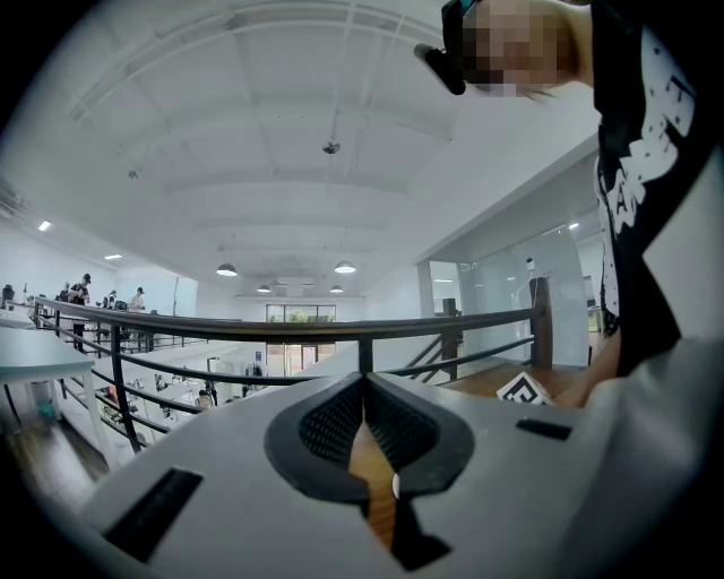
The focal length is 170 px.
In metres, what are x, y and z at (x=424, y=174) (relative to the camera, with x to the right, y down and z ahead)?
(1.222, -2.212, 2.827)

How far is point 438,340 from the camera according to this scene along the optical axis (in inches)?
105.44

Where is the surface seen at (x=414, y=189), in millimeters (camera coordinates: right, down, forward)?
(1135, -2132, 3259)

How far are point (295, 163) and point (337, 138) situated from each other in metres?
0.95

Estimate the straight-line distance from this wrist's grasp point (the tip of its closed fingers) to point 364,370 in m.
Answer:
0.63

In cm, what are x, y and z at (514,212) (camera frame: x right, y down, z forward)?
(244.5, -123.7, 205.5)

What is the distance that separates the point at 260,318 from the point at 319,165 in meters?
6.03

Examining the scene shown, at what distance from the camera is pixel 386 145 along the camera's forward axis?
7.756ft

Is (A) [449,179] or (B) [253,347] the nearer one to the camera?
(A) [449,179]

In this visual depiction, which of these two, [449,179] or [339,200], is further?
[339,200]

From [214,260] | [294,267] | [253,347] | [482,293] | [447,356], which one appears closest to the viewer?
[447,356]

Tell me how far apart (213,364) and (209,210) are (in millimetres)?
7201

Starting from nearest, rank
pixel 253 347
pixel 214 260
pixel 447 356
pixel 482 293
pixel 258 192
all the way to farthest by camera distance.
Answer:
pixel 447 356 → pixel 258 192 → pixel 482 293 → pixel 214 260 → pixel 253 347

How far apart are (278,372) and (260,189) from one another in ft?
26.20

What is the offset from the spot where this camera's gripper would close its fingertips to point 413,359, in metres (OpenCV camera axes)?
(0.803, 1.040, 2.381)

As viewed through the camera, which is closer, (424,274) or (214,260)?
(424,274)

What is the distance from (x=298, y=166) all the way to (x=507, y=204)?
3.44 meters

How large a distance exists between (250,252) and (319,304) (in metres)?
3.25

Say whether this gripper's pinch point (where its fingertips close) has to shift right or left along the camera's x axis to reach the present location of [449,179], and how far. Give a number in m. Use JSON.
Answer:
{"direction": "right", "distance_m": 1.382}

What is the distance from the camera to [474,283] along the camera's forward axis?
4.22m

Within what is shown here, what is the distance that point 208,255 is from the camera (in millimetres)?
4363

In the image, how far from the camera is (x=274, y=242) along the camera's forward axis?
17.064 feet

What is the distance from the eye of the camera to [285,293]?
6575mm

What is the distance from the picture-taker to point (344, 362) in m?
2.00

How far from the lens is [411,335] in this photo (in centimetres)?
73.9

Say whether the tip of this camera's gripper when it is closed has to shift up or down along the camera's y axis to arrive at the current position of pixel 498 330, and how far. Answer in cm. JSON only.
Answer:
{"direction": "down", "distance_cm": 90.7}

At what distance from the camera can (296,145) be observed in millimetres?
2267
